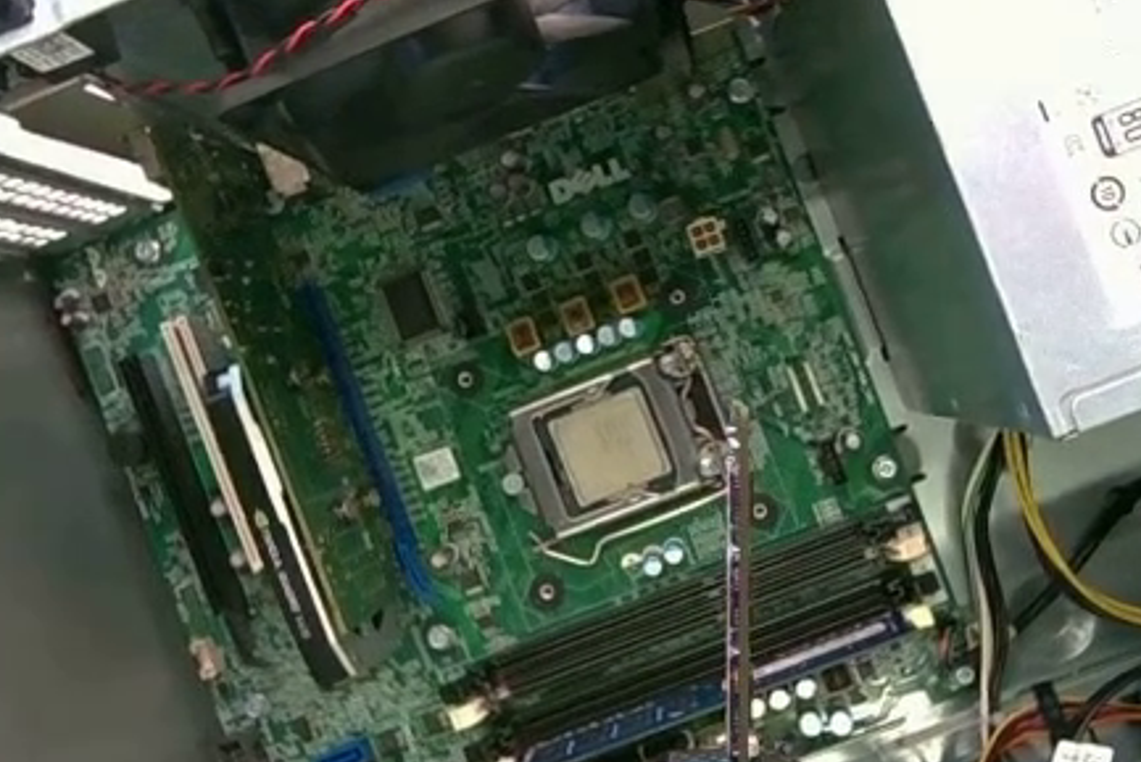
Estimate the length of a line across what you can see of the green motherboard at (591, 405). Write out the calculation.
Physical size ≈ 24.3 cm
Opposite edges: (156, 551), (850, 319)
Apparent size = √((850 - 156)² + (551 - 319)²) = 732 px
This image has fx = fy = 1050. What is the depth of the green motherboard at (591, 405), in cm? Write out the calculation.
Distance from the camera = focal length · physical size / apparent size = 1050 · 24.3 / 732 = 34.9 cm
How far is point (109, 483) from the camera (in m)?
0.34
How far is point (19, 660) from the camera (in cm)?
27.7
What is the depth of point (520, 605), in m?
0.34
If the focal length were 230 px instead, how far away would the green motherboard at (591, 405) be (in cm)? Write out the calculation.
Distance from the camera = focal length · physical size / apparent size = 230 · 24.3 / 732 = 7.6 cm
